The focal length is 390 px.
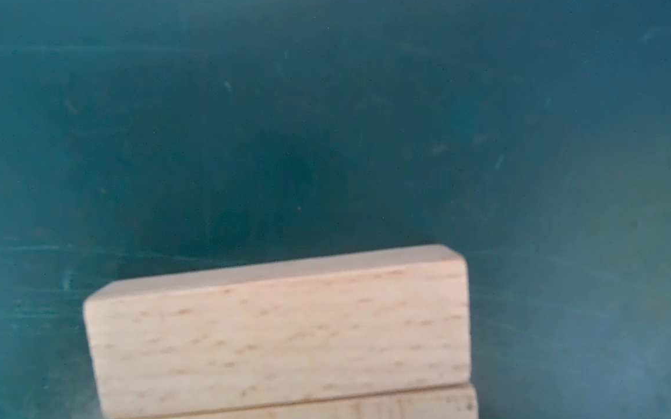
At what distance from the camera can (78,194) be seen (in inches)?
3.17

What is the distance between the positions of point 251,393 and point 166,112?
0.188ft

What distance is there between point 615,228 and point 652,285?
16 mm

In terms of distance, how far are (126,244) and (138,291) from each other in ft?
0.054

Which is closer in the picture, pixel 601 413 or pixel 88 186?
pixel 88 186

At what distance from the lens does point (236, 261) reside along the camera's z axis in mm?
86

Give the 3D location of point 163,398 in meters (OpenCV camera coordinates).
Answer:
(-0.034, 0.035, 0.071)

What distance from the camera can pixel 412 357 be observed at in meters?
0.078

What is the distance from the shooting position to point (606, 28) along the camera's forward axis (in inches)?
3.58

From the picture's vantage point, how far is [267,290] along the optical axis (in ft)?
0.237

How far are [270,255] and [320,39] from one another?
0.044 m

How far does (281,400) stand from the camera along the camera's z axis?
2.95 inches

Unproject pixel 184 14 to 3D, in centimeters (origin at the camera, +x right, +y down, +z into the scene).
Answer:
(-3.2, -3.8, 8.0)

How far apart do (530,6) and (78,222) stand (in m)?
0.105

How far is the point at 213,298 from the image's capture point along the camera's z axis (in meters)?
0.071

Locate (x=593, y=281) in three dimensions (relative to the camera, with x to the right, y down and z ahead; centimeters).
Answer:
(5.8, 1.6, 9.7)

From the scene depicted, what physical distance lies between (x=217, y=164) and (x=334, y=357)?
4.5 cm

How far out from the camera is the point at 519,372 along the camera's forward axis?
0.097 metres

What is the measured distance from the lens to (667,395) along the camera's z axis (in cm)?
10.2

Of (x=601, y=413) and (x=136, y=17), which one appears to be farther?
(x=601, y=413)
